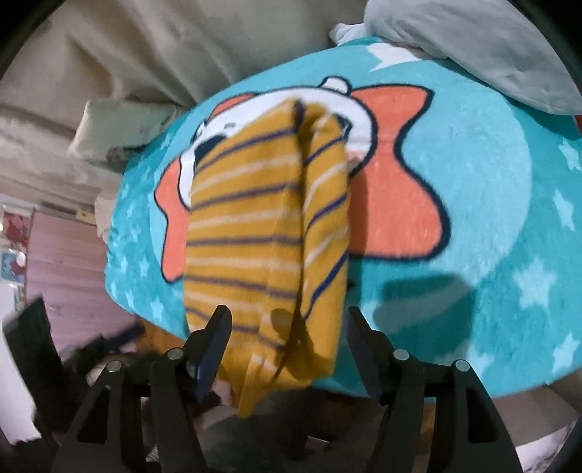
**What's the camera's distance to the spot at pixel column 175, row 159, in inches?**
approx. 16.5 inches

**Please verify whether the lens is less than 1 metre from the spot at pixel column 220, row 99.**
yes

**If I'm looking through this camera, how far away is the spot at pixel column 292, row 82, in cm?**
approx. 29.5 centimetres

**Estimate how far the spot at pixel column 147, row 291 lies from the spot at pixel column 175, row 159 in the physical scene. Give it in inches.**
approx. 11.4 inches

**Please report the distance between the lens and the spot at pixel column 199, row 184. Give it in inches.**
approx. 9.3 inches

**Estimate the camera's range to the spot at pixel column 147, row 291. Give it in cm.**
approx. 39.3 centimetres

